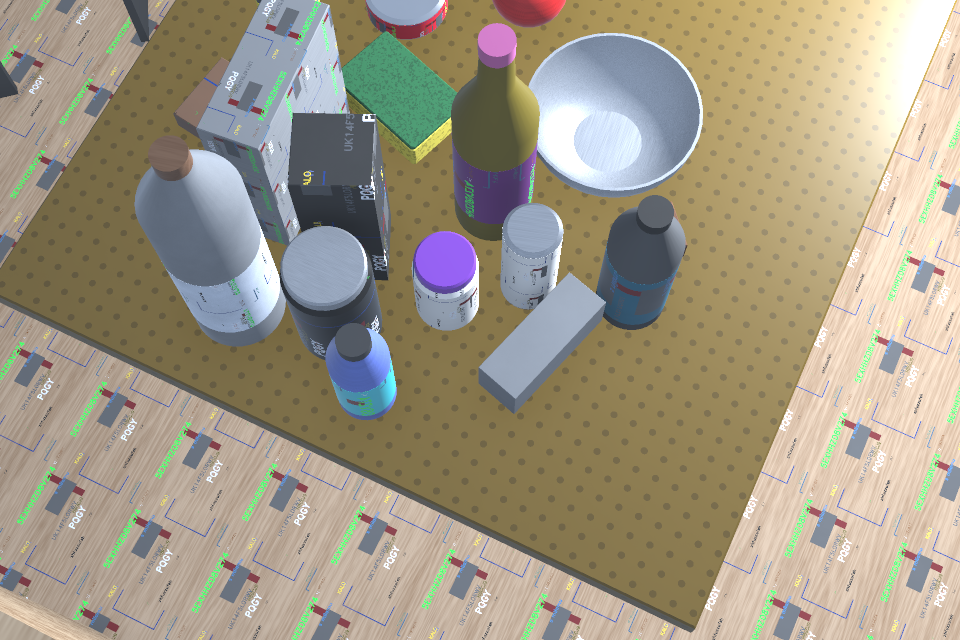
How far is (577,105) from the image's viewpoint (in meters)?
1.333

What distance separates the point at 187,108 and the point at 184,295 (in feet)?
0.811

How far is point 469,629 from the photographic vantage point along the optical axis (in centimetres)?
197.5

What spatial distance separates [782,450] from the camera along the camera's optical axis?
2069 millimetres

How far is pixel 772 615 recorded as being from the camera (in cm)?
198.2

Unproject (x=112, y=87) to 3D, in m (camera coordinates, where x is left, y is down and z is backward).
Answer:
(0.637, -0.403, -2.291)

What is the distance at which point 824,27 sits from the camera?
137.3 cm

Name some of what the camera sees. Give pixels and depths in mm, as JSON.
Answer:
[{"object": "block", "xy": [541, 342], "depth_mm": 1202}, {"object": "box", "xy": [341, 180], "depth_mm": 1083}]

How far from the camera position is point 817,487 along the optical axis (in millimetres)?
2049

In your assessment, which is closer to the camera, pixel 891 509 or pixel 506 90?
pixel 506 90

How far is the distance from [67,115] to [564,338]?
1376mm

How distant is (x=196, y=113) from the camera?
1.310 metres

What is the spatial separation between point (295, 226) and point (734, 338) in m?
0.434

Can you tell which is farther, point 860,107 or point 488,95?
point 860,107

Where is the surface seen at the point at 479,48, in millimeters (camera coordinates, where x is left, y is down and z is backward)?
(0, -210, -1021)

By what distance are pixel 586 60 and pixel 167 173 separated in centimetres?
50.2

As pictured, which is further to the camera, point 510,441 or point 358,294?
point 510,441

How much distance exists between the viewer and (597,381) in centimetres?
124.1
